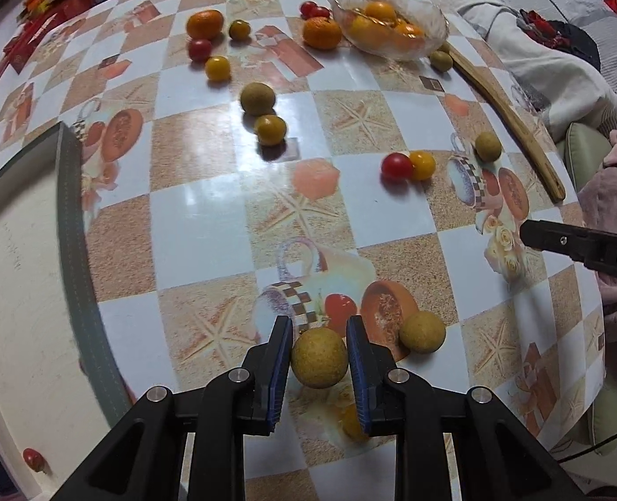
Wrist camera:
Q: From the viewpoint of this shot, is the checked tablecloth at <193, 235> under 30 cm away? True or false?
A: True.
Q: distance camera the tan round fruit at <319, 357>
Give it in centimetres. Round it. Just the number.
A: 10
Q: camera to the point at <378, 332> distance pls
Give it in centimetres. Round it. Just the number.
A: 16
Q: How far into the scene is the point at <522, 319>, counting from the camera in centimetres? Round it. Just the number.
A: 17
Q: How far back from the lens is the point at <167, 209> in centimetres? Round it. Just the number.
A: 16
